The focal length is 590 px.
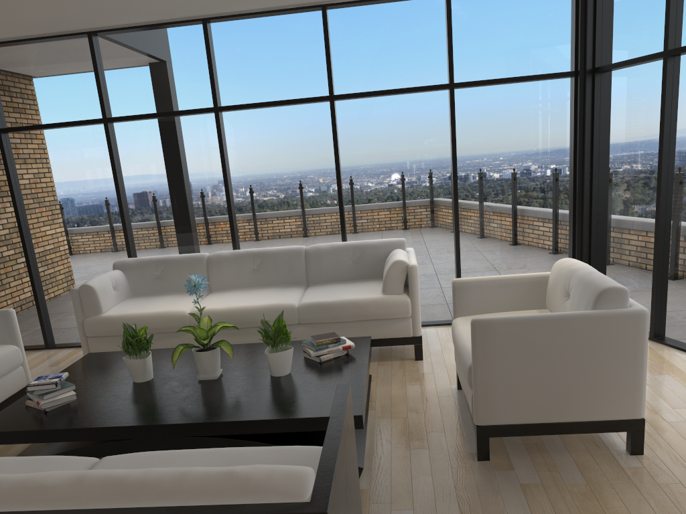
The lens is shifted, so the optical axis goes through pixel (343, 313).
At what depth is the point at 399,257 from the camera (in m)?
4.42

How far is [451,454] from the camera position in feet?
10.2

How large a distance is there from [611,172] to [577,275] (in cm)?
197

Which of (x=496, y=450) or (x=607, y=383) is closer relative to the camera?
(x=607, y=383)

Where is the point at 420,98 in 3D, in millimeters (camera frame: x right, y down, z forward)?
(641, -1783, 4901)

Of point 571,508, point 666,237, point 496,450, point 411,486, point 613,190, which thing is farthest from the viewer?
point 613,190

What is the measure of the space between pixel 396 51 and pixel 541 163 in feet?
4.99

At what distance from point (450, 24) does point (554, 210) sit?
1.74 m

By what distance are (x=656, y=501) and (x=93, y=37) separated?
5.23 meters

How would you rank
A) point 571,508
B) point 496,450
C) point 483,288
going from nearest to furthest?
point 571,508, point 496,450, point 483,288

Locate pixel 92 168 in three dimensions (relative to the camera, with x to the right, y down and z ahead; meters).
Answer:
(-2.24, -1.29, 5.27)

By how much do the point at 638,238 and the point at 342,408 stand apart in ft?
11.6

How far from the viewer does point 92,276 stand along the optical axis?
554 centimetres

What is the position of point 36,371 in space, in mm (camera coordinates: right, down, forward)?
(-2636, 495, 5086)

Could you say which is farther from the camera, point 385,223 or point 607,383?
point 385,223

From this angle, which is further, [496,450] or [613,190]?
[613,190]

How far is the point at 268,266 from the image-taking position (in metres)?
4.99

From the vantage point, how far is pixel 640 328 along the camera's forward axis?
2757 mm

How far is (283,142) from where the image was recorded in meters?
5.08

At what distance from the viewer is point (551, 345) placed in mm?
2810

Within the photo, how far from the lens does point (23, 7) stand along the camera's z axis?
161 inches

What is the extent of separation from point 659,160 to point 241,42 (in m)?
3.36

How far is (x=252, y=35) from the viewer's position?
4878 millimetres
